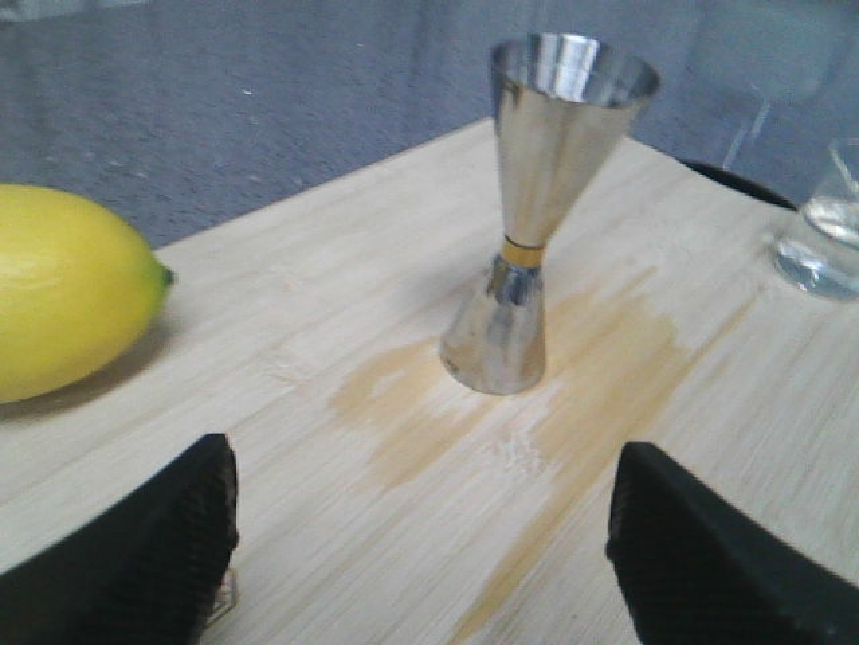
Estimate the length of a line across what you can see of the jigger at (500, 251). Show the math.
True size ≈ 12.1 cm
Edges: (452, 374), (587, 37)
Size in the image = √((587 - 452)² + (374 - 37)²) = 363 px
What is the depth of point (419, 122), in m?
0.439
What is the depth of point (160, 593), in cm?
8.5
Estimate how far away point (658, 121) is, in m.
0.482
